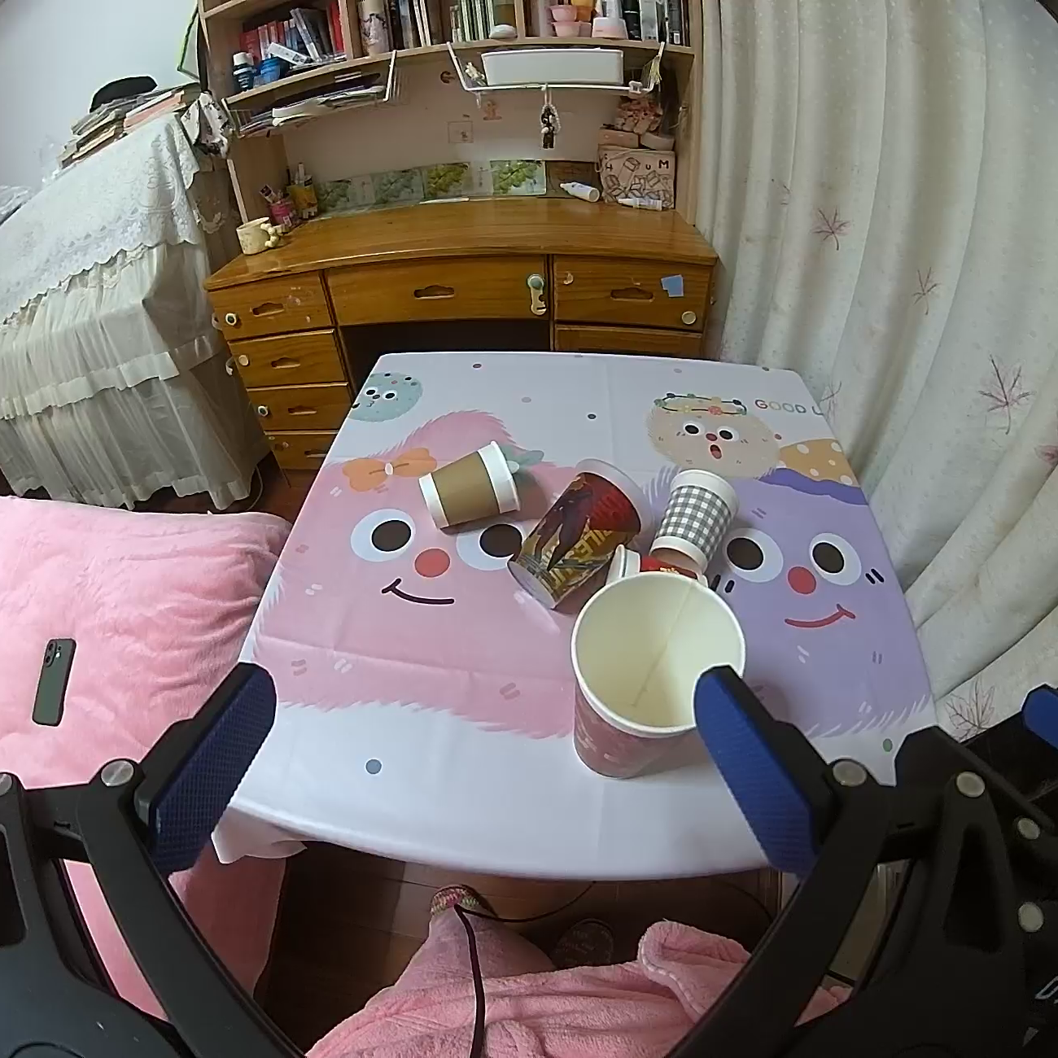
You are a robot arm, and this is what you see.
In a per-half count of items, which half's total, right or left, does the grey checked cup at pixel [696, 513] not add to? Left.
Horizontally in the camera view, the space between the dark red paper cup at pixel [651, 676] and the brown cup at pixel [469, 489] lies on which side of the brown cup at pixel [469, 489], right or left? Right.
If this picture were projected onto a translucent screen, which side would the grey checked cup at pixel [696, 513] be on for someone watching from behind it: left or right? Left.
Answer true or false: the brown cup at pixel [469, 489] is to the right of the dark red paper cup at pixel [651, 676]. False.
